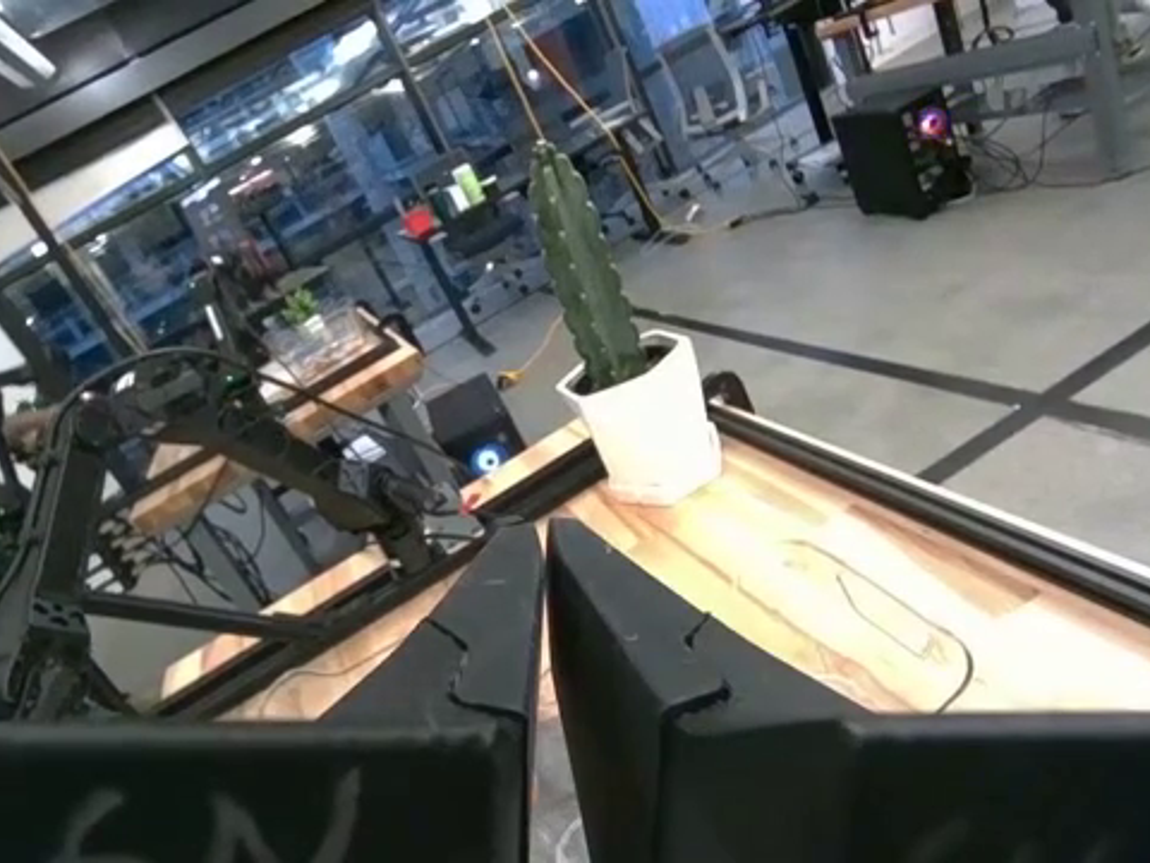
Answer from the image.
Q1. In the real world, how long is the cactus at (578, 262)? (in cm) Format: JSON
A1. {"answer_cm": 24.0}

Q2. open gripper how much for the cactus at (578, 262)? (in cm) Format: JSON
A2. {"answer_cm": 6.1}

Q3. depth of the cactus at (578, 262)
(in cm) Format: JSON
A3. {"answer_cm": 73.1}

